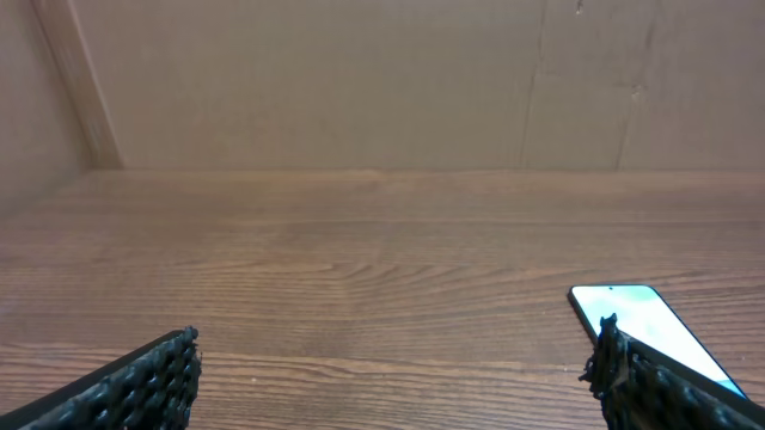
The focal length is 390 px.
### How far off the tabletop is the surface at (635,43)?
Approx. 179 mm.

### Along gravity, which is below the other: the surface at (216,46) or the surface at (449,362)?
The surface at (449,362).

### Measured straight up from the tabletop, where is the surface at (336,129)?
Approx. 65 mm.

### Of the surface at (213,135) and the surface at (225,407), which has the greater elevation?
The surface at (213,135).

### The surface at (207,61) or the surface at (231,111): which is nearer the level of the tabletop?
The surface at (231,111).

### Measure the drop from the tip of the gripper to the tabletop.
Approx. 172 mm.

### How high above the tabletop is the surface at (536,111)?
Approx. 89 mm.

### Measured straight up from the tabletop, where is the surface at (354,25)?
Approx. 212 mm.

